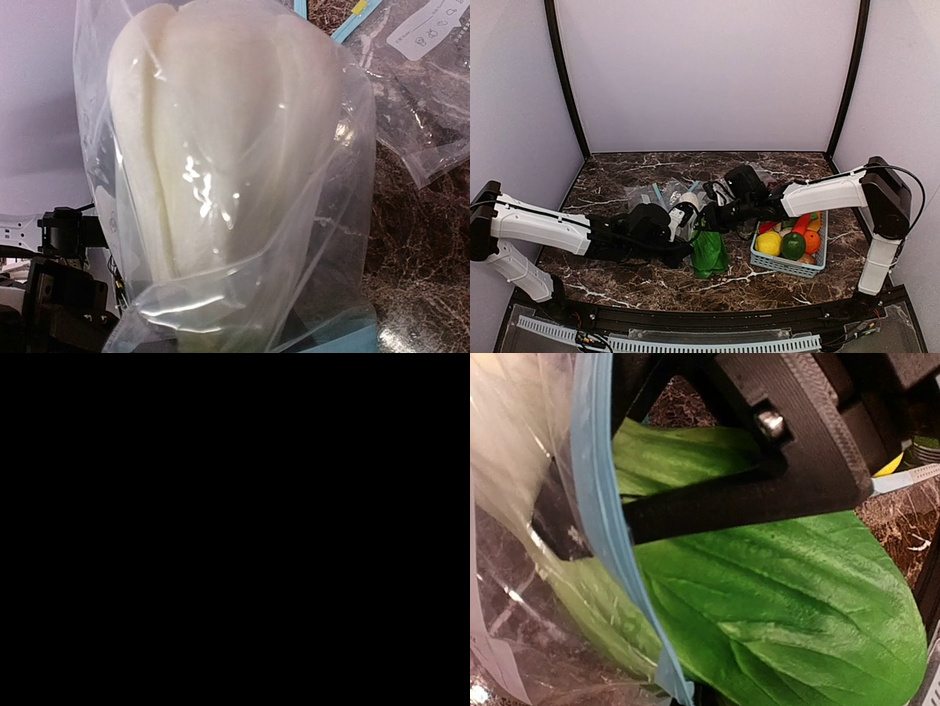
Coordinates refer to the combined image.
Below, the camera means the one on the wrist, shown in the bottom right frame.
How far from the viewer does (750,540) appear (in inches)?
3.16

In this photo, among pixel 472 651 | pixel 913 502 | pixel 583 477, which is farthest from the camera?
pixel 913 502

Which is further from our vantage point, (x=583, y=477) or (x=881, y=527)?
(x=881, y=527)

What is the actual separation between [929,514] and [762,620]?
378 millimetres

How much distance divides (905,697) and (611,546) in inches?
3.64

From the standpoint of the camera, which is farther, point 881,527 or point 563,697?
point 881,527

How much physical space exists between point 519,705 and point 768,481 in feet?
0.596

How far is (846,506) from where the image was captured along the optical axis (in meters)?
0.065

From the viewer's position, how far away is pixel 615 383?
0.207 ft

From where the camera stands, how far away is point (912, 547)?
0.295 m

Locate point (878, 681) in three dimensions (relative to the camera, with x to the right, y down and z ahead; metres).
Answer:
(0.048, 0.041, 0.069)

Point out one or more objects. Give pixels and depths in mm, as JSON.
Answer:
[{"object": "zipper", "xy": [597, 486], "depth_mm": 66}, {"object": "zip-top bag", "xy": [486, 658], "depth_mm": 134}]

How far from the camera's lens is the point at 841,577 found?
7.5 centimetres

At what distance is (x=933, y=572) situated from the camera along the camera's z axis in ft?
0.971

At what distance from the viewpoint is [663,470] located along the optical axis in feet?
0.263

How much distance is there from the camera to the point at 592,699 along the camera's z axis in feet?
0.489

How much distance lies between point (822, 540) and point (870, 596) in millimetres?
20

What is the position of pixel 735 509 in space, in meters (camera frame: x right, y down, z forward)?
(0.007, -0.004, 0.072)
